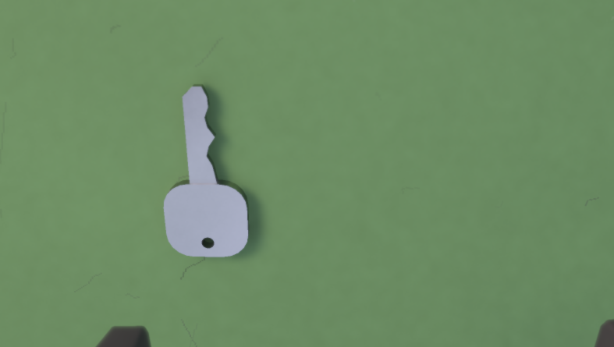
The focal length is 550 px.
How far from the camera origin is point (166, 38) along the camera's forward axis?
0.152m

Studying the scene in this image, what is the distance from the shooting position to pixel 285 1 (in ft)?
0.484

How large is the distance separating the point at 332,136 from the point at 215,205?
0.042m

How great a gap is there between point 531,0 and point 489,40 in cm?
1.5

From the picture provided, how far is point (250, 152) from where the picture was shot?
0.165m

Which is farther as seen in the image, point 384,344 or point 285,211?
point 384,344

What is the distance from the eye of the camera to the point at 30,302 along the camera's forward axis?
188mm

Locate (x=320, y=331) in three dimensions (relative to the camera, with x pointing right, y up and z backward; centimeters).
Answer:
(0.5, -5.6, -19.3)

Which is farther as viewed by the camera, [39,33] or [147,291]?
[147,291]

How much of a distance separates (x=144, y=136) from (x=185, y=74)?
0.077 ft

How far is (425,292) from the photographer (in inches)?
7.31

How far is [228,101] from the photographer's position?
159 millimetres

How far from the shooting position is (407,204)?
172mm

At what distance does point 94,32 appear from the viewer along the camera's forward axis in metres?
0.151

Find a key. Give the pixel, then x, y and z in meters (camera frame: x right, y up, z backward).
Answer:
(204,193), at (-0.031, -0.006, -0.167)

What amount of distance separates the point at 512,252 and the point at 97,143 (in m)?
0.136

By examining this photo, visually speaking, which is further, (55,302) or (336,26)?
(55,302)

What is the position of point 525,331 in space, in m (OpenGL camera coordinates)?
(0.077, -0.056, -0.192)
